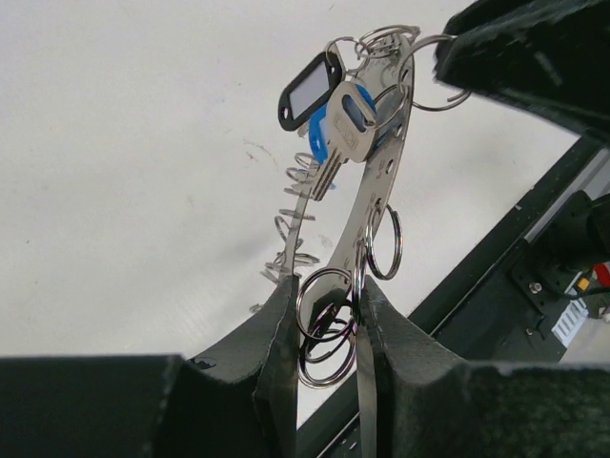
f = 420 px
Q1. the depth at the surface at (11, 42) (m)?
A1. 0.409 m or so.

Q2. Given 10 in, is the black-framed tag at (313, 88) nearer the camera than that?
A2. yes

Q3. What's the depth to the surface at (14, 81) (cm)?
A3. Looks like 39.8 cm.

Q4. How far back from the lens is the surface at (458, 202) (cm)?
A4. Around 48.3 cm.

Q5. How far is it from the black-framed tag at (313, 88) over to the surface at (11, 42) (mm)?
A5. My estimate is 390 mm.

